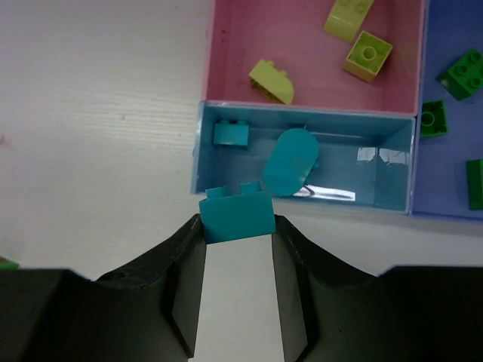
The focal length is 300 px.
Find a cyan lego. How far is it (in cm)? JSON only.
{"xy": [244, 215], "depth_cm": 13.0}
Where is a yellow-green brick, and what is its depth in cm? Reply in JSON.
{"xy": [367, 56], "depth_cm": 27.9}
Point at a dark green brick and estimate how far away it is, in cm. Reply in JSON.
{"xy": [462, 79], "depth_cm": 26.9}
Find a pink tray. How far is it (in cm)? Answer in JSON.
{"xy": [281, 32], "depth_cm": 30.3}
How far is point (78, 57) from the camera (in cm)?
32.4
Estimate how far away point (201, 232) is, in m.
0.129
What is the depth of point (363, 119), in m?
0.234
